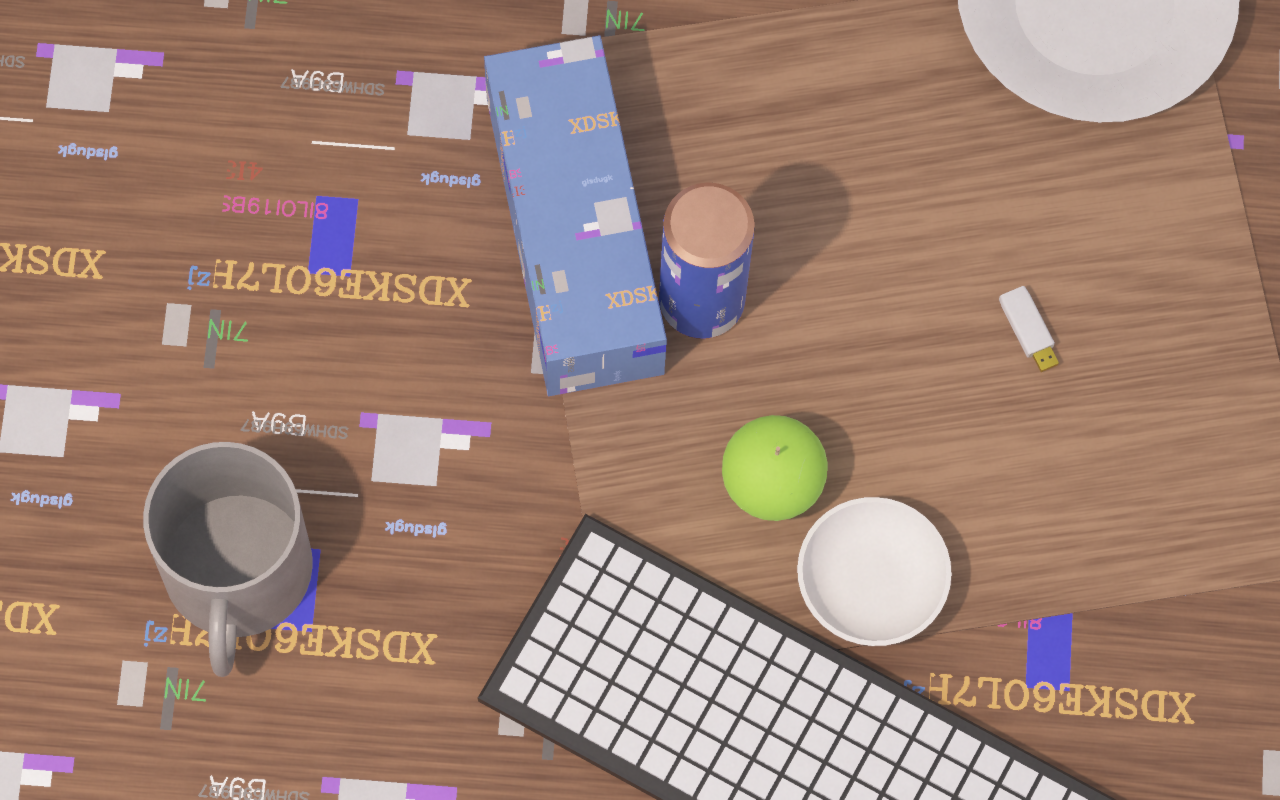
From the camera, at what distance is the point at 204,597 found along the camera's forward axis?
2.101m

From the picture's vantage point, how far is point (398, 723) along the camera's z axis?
7.115ft

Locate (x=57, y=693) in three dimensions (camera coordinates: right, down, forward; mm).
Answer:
(-346, 174, 2171)

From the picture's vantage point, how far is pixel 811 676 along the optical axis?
7.093ft

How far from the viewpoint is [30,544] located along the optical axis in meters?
2.200

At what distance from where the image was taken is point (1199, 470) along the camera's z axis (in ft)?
7.294

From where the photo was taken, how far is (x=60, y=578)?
2.193m

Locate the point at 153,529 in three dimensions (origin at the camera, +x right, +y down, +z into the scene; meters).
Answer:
(-0.283, 0.075, 2.124)

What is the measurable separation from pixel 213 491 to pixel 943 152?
0.501 meters

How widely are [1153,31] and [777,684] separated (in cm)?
49.2

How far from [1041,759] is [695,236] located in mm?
370

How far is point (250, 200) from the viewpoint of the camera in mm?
2271

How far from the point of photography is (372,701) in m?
2.173

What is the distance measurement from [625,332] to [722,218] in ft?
0.324

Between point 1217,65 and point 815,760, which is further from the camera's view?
point 1217,65
